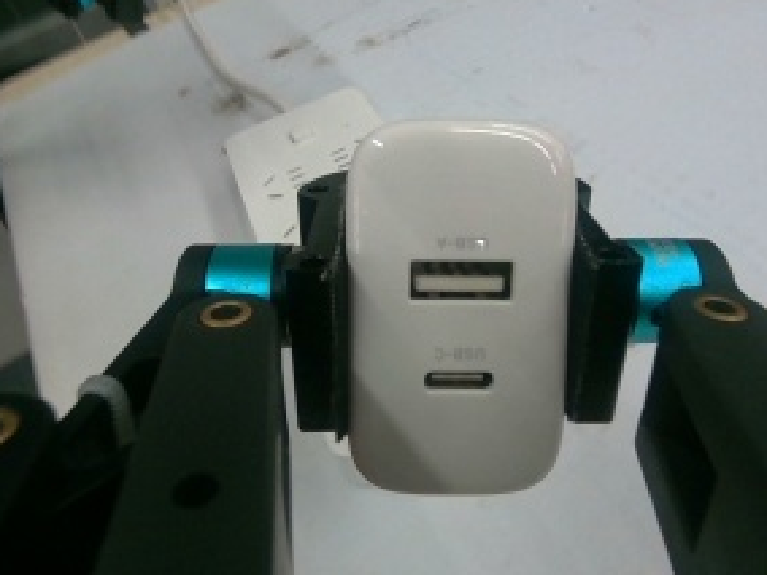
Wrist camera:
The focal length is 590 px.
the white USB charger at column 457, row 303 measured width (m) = 0.034
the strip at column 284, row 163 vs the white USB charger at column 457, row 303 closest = white USB charger
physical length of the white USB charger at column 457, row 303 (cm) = 6.0
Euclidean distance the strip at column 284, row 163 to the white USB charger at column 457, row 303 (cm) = 24.1
